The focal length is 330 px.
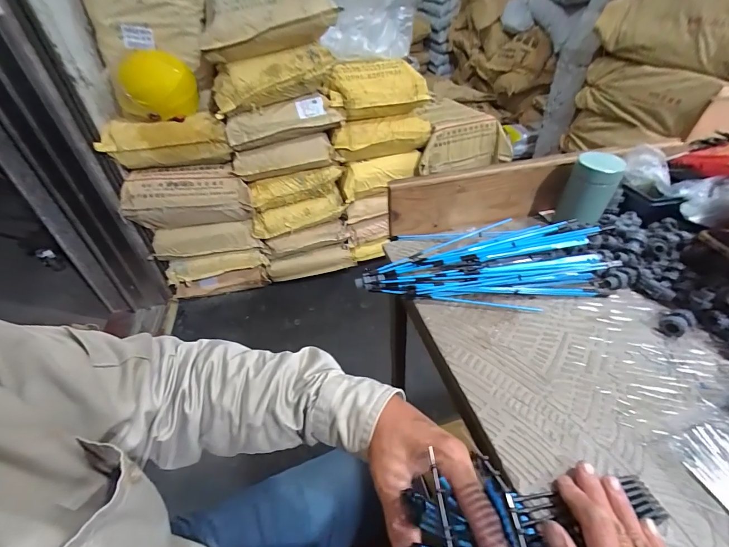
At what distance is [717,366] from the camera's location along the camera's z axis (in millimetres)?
344

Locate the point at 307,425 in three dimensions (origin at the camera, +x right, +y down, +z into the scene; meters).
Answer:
(-0.048, 0.127, 0.280)

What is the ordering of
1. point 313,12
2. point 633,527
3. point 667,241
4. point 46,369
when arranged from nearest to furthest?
point 46,369, point 633,527, point 667,241, point 313,12

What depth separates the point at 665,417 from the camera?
30.6cm

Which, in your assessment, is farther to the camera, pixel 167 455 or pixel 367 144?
pixel 367 144

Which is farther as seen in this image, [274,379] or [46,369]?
[274,379]

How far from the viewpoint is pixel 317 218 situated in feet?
4.808

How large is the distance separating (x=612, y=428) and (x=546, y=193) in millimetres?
391

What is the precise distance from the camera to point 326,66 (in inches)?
45.89

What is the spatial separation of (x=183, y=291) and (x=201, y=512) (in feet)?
4.132

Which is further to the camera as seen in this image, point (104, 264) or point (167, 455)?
point (104, 264)

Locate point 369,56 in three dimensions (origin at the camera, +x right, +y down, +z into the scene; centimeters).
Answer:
(2.0, -83.4, 128.0)

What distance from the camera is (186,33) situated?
1116mm

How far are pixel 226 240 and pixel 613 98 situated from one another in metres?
1.950

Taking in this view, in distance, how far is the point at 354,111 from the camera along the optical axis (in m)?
1.277

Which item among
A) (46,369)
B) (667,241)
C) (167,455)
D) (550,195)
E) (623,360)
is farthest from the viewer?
(550,195)

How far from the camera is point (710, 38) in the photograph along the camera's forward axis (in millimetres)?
1327

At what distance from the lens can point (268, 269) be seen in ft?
5.064

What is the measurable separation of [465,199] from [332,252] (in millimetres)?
1091

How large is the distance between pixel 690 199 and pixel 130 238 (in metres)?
1.618

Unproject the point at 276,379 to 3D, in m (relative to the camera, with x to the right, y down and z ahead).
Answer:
(-0.078, 0.094, 0.295)

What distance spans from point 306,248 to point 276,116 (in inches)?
22.09

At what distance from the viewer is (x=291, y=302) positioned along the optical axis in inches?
62.10
